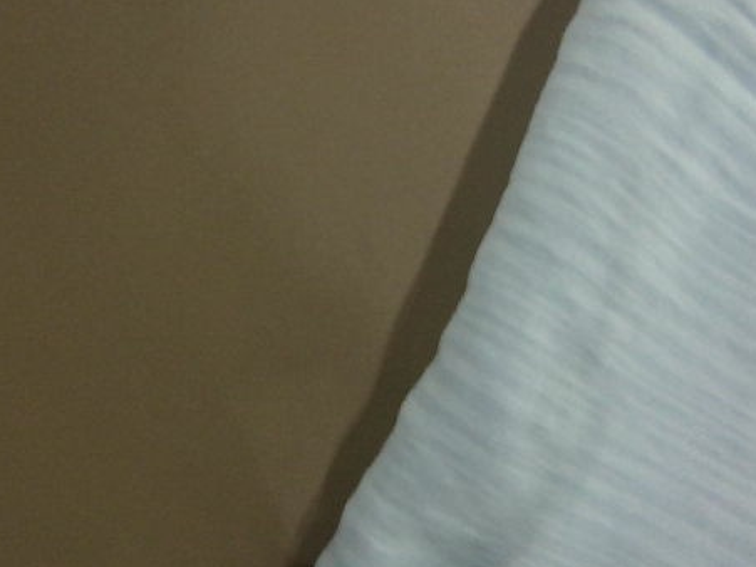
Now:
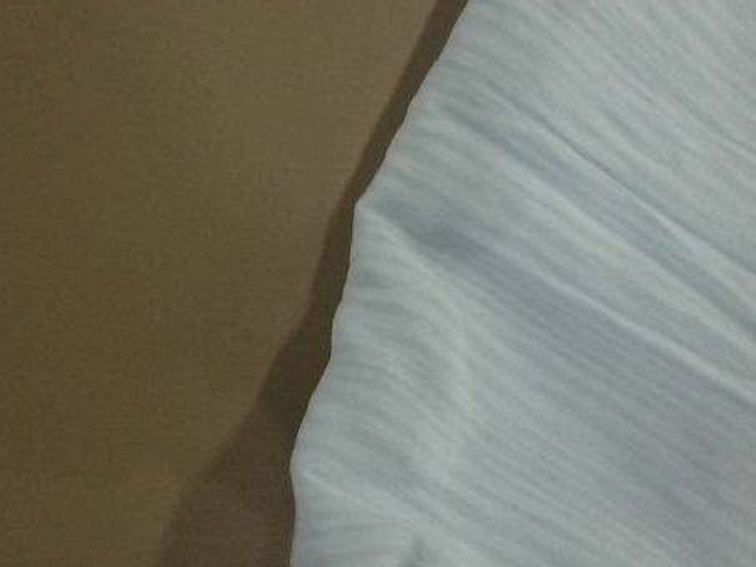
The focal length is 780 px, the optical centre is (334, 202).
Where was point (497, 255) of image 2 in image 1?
[683, 172]
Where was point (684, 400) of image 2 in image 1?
out of view
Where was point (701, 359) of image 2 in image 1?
out of view
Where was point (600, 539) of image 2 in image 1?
out of view
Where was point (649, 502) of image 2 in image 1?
out of view
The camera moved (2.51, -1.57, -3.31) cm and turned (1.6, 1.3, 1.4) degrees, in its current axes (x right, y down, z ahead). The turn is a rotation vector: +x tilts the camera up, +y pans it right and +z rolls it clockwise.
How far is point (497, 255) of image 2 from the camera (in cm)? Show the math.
Match in image 1: (683, 172)
Lens distortion: small
With the camera's turn undone = (683, 172) rotated by (-1.6, -1.3, -1.4) degrees = (661, 186)
Disparity in x = 661 - 497 = 164 px
Pixels from centre = 661 - 334 = 327 px
Depth = (focal length · move right - pixels from centre · move ahead) / disparity = (780 · 2.51 - 327 · (-3.31)) / 164 = (1957.8 - (-1082.37)) / 164 = 3040.17 / 164 = 18.5 cm
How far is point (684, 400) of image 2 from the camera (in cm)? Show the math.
Match in image 1: out of view, so can't triangulate
Depth ≈ 19.3 cm
